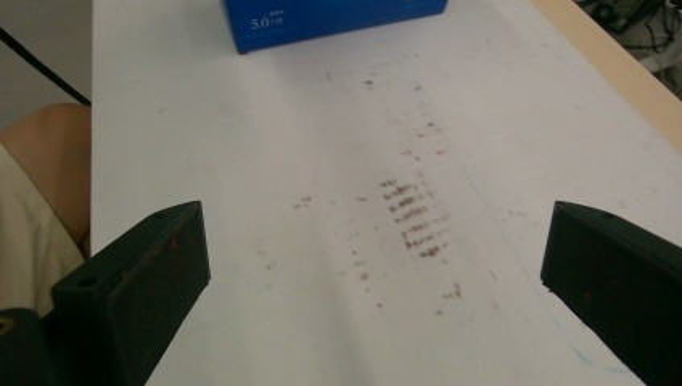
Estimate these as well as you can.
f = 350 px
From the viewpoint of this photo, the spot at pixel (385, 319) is 24 cm away.
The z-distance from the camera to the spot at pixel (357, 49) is 38 cm.
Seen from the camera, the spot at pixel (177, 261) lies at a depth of 8 cm.
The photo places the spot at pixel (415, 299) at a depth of 25 cm.
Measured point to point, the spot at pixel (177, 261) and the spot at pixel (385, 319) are 19 cm apart.
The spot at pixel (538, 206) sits 29 cm from the camera.
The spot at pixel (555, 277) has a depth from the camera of 9 cm.
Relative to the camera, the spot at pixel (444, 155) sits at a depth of 31 cm.
